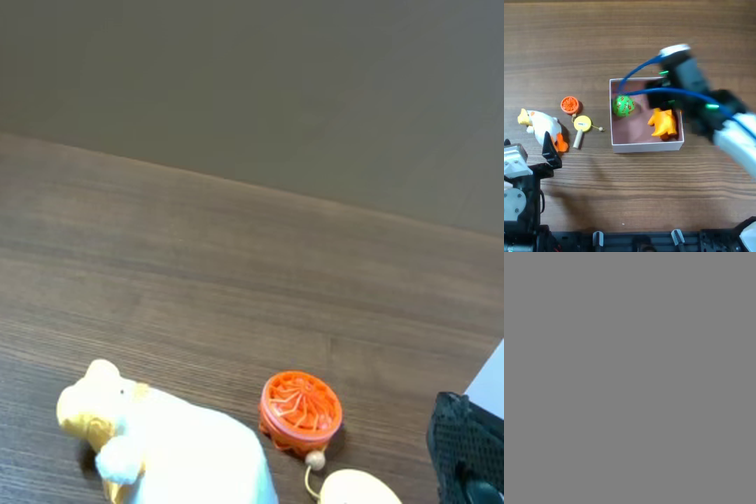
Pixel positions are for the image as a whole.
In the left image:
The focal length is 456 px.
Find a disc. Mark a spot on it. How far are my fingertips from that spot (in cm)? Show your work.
Where the fingertips would meet: pixel (209, 413), depth: about 9.5 cm
Disc: pixel (297, 408), depth: about 28.7 cm
Forward = object depth - fingertip depth = 28.7 - 9.5 = 19.2 cm
Right of the fingertips: about 5.3 cm
Down from the fingertips: about 6.4 cm
Distance = sqrt(forward^2 + right^2 + down^2) = sqrt(19.2^2 + 5.3^2 + 6.4^2) = 20.9 cm
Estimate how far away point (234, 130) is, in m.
0.59
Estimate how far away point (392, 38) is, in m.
0.51
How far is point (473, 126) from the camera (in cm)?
54.7
